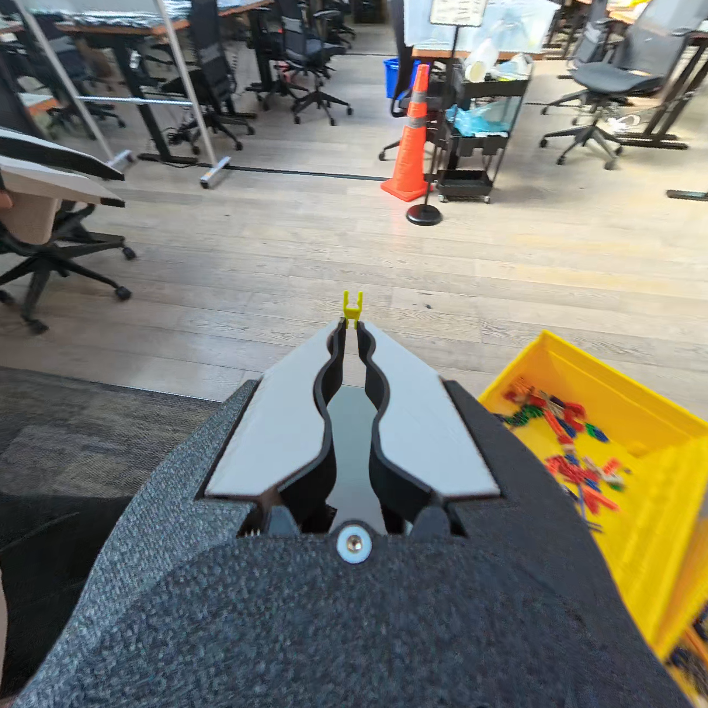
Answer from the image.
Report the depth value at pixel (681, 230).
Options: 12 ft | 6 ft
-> 6 ft
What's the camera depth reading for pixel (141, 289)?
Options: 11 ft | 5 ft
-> 5 ft
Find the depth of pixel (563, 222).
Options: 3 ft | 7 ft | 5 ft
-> 7 ft
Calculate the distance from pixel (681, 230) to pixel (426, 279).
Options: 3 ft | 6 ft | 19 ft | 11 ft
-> 6 ft
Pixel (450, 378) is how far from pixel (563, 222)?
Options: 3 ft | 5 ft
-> 5 ft
